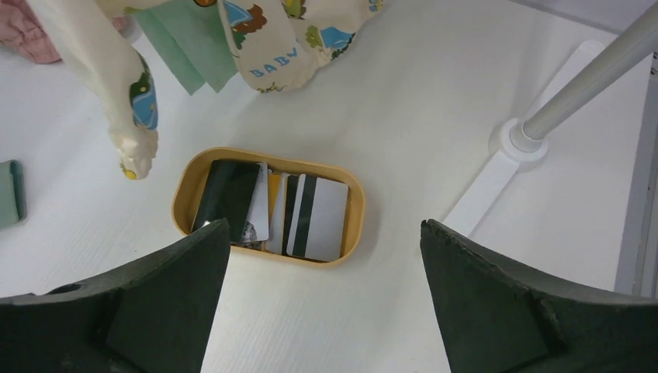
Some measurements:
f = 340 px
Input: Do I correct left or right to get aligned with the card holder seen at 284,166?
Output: The card holder seen at 284,166? left.
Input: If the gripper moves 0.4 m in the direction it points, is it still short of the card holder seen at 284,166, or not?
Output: No.
